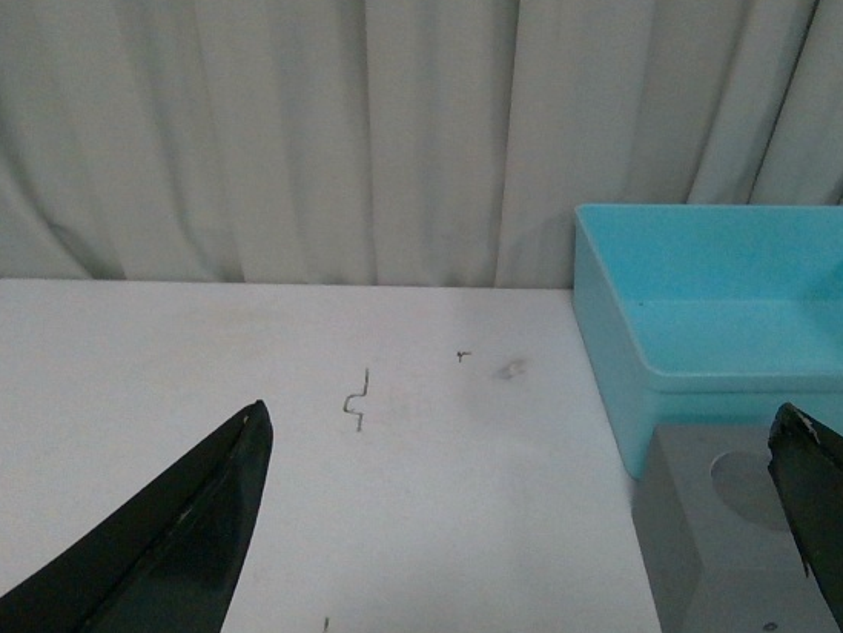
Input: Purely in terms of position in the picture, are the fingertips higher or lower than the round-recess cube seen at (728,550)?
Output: The fingertips are higher in the picture.
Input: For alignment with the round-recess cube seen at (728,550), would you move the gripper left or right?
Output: The round-recess cube seen at (728,550)? right.
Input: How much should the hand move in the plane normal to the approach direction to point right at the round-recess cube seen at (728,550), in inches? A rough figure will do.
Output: The gripper should go 5 inches right and 7 inches down.
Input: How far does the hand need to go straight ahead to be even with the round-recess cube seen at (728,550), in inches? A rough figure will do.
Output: Looks like 4 inches.
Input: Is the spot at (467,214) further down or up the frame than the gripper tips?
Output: The spot at (467,214) is further up in the frame.
